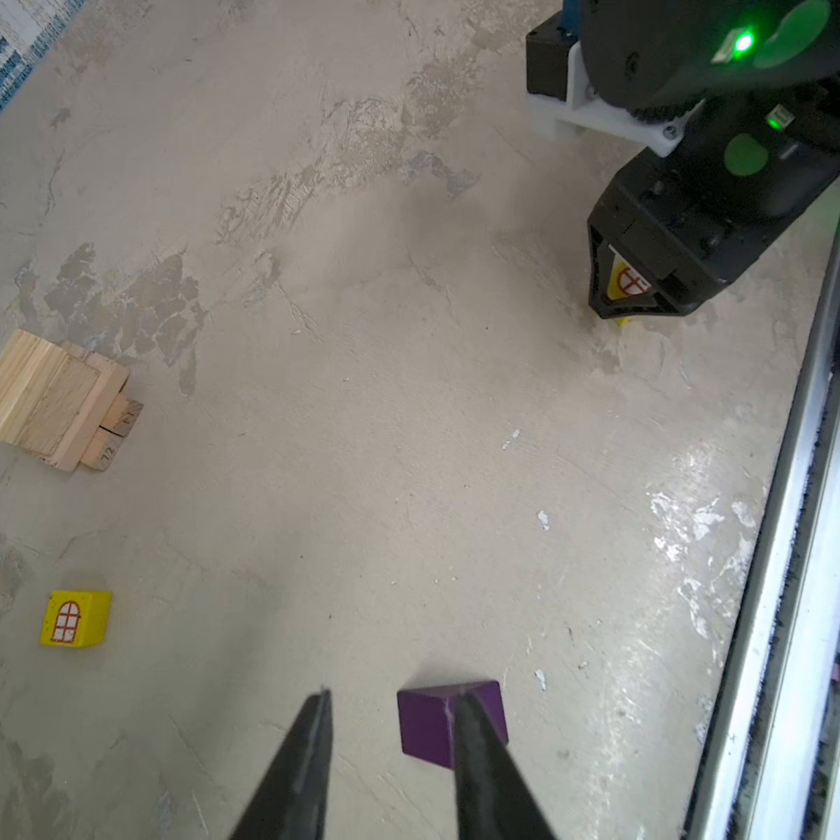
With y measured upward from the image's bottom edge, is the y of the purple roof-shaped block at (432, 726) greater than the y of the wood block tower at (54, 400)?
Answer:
no
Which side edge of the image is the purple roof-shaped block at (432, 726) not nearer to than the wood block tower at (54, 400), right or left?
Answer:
left
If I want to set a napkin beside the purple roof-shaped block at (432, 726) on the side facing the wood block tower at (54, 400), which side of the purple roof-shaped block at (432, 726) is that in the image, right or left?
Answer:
left
